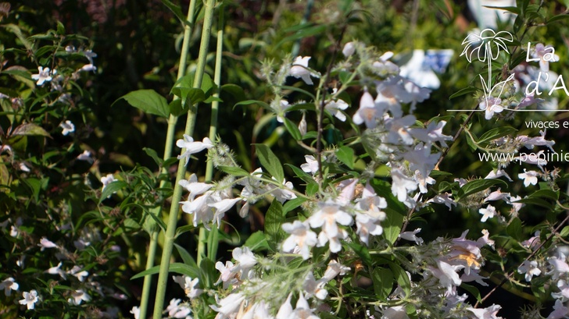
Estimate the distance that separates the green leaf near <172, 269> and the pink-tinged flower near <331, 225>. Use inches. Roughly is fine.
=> 6 inches
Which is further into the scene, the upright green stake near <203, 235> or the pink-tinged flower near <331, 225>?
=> the upright green stake
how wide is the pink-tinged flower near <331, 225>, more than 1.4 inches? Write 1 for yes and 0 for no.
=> 0
